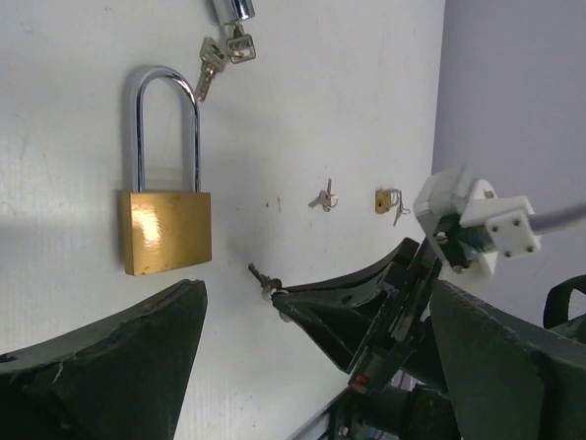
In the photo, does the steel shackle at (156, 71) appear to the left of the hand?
yes
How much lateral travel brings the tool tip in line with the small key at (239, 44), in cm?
left 5.3 cm
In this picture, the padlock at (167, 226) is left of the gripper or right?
left
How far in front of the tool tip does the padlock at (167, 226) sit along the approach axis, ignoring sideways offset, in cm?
about 6.3 cm
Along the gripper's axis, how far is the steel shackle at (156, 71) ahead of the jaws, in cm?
about 12.6 cm
